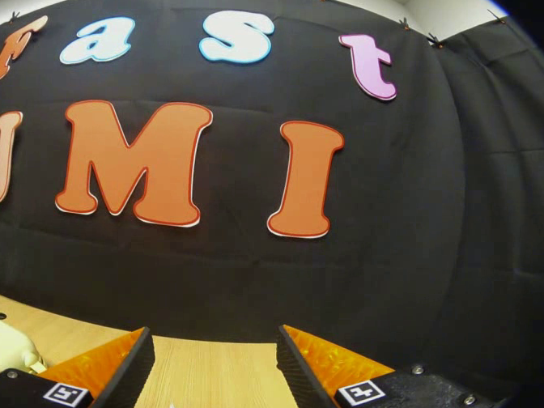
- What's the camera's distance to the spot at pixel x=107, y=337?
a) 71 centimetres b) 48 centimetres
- b
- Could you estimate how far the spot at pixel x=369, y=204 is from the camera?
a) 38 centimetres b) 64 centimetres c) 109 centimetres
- b
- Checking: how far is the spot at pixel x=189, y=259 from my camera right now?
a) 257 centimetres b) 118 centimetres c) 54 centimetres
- c
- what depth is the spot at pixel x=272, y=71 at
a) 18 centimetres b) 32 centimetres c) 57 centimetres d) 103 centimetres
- c
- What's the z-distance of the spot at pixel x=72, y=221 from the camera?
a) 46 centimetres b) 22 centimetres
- a
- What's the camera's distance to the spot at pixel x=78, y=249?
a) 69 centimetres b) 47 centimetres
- b
